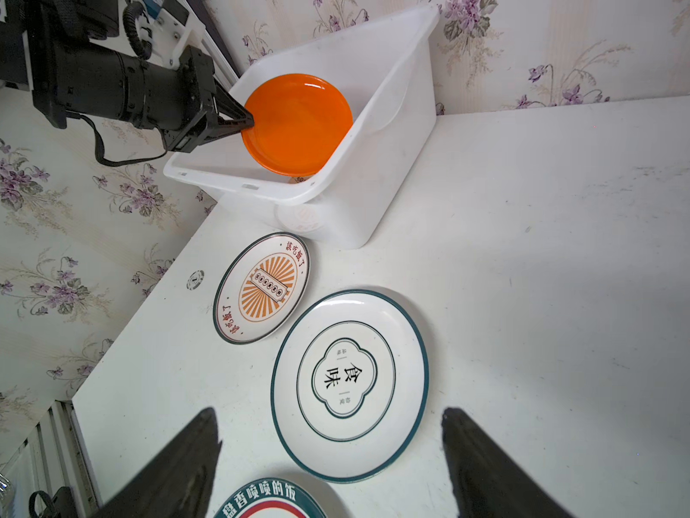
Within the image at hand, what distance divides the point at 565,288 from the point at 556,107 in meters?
0.250

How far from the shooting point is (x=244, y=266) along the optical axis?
0.484 m

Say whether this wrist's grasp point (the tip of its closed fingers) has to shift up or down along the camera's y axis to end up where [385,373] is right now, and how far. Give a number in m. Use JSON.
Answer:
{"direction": "down", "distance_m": 0.060}

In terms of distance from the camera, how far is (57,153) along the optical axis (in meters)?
0.493

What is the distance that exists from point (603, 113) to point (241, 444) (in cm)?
56.2

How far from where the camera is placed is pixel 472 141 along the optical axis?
0.426m

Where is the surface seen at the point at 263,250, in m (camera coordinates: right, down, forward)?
(-0.139, -0.013, 0.484)

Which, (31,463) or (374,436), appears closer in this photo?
(374,436)

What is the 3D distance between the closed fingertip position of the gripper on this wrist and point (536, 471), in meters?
0.220

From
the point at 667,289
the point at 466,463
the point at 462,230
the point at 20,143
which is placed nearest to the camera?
the point at 466,463

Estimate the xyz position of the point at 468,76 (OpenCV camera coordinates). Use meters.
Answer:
(0.187, -0.261, 0.453)

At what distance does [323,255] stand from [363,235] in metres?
0.076

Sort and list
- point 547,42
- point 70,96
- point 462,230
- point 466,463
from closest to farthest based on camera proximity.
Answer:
point 466,463 < point 70,96 < point 462,230 < point 547,42

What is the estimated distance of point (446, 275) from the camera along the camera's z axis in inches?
13.25

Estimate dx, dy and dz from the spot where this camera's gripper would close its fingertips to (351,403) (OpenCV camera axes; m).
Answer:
(0.012, 0.090, 0.207)

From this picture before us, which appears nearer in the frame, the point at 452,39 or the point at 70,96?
the point at 70,96

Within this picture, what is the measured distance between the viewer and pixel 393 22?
15.93 inches

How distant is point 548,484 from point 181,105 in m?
0.444

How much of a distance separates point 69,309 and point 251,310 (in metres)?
0.427

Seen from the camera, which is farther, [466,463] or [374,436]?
[374,436]

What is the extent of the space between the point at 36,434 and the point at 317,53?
2.782ft

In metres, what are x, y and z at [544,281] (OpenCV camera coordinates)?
(0.190, 0.020, 0.291)

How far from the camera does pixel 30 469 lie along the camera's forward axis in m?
0.472

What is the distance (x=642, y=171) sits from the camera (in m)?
0.308

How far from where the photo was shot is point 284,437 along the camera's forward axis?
30.0 cm

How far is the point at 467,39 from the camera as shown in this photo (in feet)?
1.390

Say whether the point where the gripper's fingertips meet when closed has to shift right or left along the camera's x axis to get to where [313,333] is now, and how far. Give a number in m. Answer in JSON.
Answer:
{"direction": "left", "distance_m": 0.033}
